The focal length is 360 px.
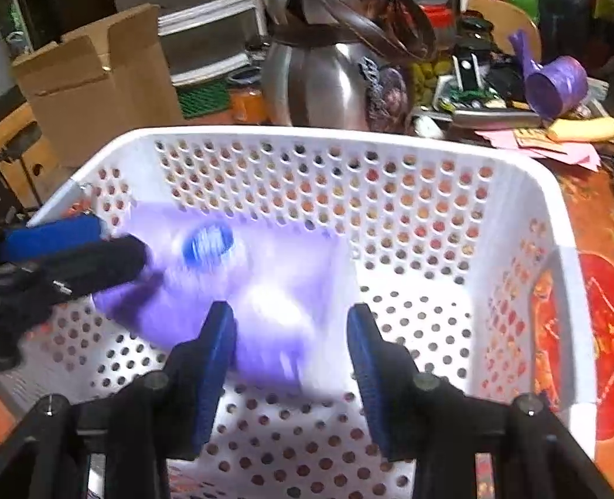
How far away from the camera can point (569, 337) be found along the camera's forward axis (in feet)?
0.338

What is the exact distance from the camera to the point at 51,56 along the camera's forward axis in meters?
0.312

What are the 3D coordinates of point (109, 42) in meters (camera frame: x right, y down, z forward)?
(-0.218, -0.225, 0.304)

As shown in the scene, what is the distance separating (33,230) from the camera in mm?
138

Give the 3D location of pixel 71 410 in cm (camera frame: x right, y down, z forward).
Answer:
(-5.6, 4.0, 6.7)

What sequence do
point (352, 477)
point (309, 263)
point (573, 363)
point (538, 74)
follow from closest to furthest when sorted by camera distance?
1. point (573, 363)
2. point (309, 263)
3. point (352, 477)
4. point (538, 74)

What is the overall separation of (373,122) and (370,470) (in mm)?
276

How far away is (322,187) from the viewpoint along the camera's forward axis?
0.234 metres

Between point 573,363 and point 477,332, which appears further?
point 477,332

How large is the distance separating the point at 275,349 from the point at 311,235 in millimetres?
56

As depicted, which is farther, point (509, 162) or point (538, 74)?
point (538, 74)

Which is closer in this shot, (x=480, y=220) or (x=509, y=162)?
(x=509, y=162)

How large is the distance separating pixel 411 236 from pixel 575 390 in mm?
159

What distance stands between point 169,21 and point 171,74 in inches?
3.34

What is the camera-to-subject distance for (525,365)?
13.6 centimetres

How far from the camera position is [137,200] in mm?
269

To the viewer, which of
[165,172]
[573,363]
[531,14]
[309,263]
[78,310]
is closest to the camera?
[573,363]

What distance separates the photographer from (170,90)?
0.444m

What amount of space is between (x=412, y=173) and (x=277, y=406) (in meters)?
0.164

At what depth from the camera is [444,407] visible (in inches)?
2.89

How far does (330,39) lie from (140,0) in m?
0.326

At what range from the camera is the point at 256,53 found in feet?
1.436

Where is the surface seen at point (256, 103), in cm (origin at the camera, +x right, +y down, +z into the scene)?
(-6.4, -18.7, 43.1)
